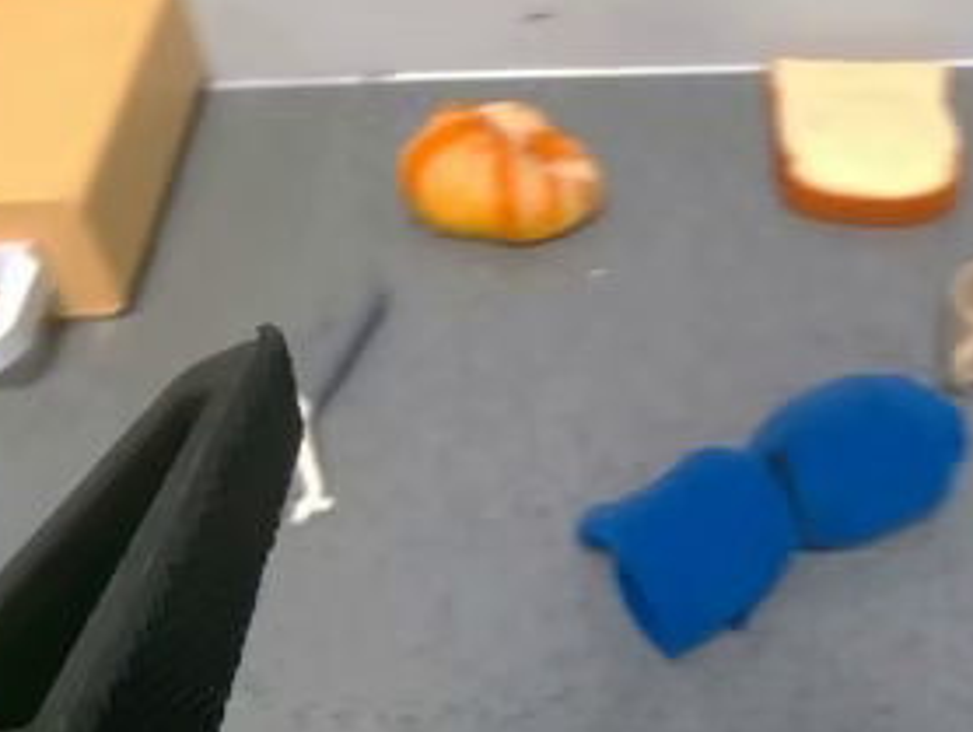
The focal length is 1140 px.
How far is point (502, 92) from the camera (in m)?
0.70
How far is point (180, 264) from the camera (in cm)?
60.4
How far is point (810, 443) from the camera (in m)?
0.45
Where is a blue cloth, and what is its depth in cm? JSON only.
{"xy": [701, 537], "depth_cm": 42.9}
